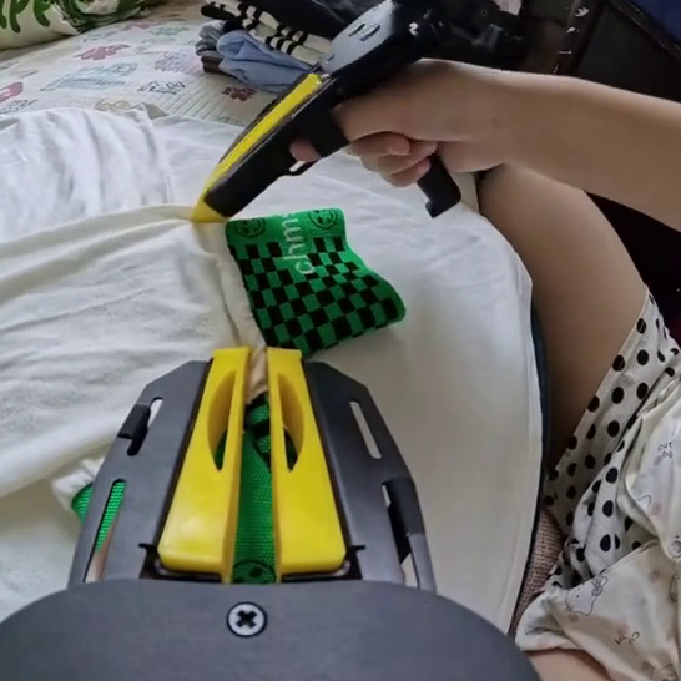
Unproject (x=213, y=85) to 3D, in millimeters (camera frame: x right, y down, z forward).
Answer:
(-234, -540, 590)

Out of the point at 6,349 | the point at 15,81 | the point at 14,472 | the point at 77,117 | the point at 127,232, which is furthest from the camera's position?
the point at 15,81

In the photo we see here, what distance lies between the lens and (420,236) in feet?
1.39

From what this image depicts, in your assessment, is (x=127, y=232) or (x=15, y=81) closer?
(x=127, y=232)

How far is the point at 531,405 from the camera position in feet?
1.14

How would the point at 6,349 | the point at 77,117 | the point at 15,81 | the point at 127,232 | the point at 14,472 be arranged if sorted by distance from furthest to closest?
the point at 15,81
the point at 77,117
the point at 127,232
the point at 6,349
the point at 14,472

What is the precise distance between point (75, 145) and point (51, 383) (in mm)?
382

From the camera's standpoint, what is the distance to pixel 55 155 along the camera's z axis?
338 millimetres

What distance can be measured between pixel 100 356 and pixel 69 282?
86 mm

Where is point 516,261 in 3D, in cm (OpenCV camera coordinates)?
(24.3, -10.4, 45.1)

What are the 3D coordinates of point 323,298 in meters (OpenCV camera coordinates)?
(-0.014, -0.035, 0.301)

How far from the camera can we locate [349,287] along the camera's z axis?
1.023 ft

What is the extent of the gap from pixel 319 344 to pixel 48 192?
1.243 feet

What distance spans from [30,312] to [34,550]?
0.652 ft

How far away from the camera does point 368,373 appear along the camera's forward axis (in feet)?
0.98

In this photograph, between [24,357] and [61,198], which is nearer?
[24,357]

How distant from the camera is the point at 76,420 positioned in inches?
7.79

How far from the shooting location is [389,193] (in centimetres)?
46.0

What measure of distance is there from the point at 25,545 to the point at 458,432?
357 mm

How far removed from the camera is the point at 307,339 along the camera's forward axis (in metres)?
0.28

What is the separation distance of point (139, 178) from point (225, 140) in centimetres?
15.9

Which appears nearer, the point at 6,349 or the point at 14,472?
the point at 14,472

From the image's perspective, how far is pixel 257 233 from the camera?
31.0cm
